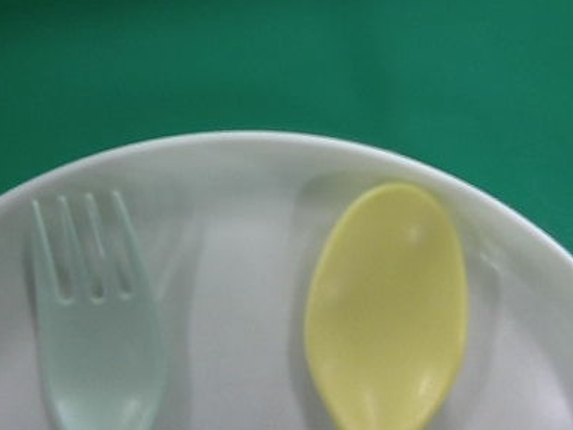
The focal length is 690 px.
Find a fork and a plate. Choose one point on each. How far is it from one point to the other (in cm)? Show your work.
Fork: pixel (101, 370), depth ≈ 14.3 cm
Plate: pixel (242, 206), depth ≈ 14.6 cm
Offset in the image plane ≈ 4.5 cm
Depth offset = 14.6 - 14.3 = 0.3 cm
Distance = √(offset in the image plane² + depth offset²) = √(4.5² + 0.3²) = 4.5 cm
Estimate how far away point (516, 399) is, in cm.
14.9
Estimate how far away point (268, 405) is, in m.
0.15
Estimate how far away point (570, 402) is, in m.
0.15
